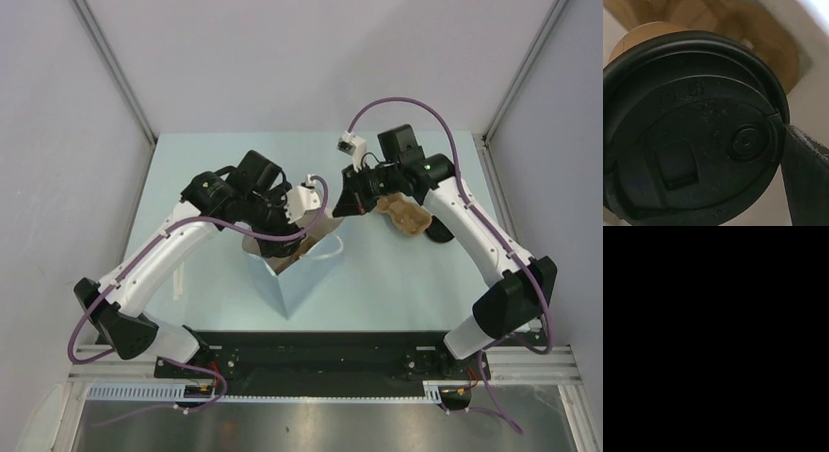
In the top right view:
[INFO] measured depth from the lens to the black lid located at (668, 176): 12.9 cm.
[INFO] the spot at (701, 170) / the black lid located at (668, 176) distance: 1.2 cm.
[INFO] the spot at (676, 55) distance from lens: 12.4 cm.
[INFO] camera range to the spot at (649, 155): 12.3 cm.
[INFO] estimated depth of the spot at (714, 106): 12.4 cm.
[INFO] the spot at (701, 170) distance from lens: 13.2 cm.
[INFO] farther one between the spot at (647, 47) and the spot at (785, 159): The spot at (785, 159).
